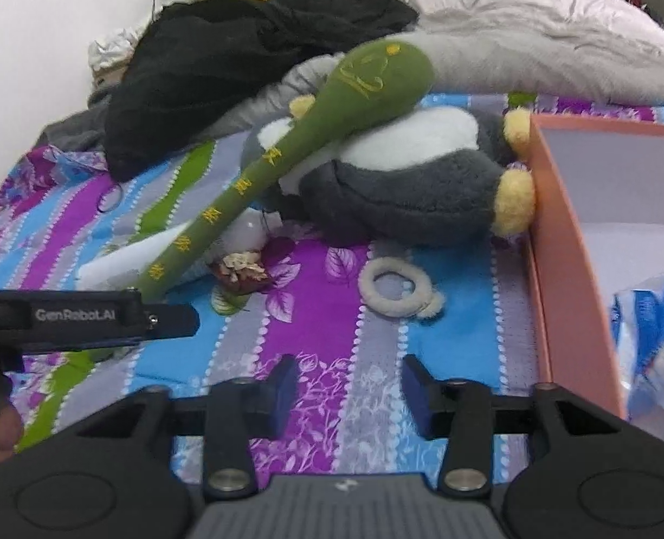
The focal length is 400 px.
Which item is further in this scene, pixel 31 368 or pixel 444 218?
pixel 31 368

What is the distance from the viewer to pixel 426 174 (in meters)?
0.301

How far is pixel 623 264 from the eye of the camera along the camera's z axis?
0.305 m

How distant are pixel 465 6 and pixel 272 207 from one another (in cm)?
84.0

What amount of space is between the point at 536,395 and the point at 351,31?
25.70 inches

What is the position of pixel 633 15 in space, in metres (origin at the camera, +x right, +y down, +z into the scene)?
(0.866, -0.743, 0.742)

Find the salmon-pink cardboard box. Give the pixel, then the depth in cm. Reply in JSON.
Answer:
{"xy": [569, 280], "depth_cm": 20.4}

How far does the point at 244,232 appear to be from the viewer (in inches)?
14.82

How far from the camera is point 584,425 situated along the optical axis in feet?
0.227

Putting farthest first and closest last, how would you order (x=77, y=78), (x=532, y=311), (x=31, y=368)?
(x=77, y=78) > (x=31, y=368) > (x=532, y=311)

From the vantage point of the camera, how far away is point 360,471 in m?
0.236

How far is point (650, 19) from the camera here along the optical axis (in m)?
0.767

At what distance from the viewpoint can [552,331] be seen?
0.233m

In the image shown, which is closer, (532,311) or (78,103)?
(532,311)

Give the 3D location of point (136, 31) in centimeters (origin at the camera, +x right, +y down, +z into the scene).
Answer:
(-90.9, -109.0, 145.6)

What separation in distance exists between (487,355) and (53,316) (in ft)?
0.896

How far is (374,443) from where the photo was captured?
0.248 metres

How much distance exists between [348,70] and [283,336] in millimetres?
248
